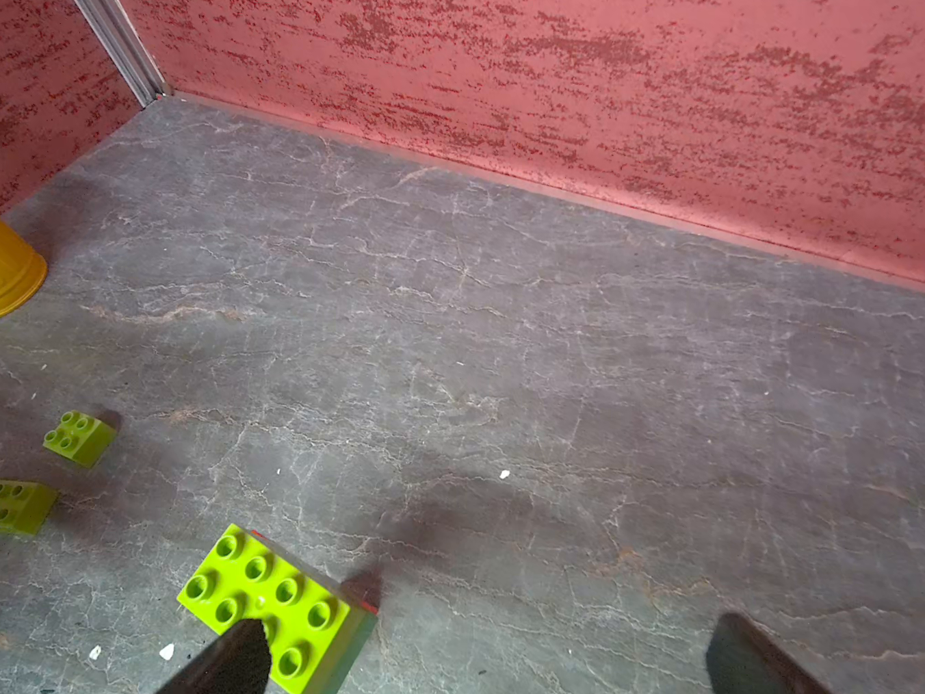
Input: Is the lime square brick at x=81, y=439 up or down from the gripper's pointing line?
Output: down
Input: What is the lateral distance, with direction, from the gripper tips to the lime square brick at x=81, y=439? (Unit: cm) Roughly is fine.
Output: 31 to the left
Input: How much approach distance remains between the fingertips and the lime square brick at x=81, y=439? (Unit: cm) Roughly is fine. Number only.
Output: 23
